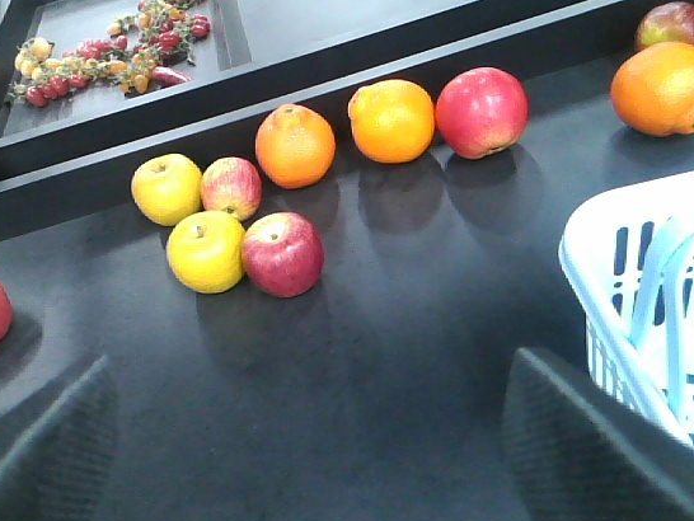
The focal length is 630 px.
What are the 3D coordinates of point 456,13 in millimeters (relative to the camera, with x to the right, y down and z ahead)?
(142, -321, 815)

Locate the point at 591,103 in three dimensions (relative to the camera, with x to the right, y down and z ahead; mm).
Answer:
(279, -180, 732)

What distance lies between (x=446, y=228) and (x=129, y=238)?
367 millimetres

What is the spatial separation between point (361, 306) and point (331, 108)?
0.281 meters

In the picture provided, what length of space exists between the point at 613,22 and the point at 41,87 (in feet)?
2.752

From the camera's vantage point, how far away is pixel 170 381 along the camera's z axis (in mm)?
567

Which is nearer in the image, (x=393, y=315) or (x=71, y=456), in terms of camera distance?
(x=71, y=456)

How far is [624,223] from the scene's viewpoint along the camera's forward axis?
0.429 m

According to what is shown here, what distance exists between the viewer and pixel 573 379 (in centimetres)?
11.2

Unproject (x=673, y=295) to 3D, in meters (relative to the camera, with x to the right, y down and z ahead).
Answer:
(0.210, 0.022, 0.422)

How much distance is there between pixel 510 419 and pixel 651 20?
71.0 cm

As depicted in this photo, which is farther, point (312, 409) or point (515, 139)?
point (515, 139)

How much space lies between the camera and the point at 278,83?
0.824m

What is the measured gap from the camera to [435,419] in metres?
0.496

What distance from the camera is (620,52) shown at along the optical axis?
0.791 m

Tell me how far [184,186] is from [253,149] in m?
0.119

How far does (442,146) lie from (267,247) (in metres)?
0.270

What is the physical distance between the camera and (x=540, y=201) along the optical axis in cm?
63.8

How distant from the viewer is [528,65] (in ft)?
2.533

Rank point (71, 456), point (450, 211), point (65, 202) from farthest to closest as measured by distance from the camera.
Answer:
point (65, 202)
point (450, 211)
point (71, 456)

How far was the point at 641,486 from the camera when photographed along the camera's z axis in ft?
0.271

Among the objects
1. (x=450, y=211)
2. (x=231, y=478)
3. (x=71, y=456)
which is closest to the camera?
(x=71, y=456)

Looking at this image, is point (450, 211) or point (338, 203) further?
point (338, 203)
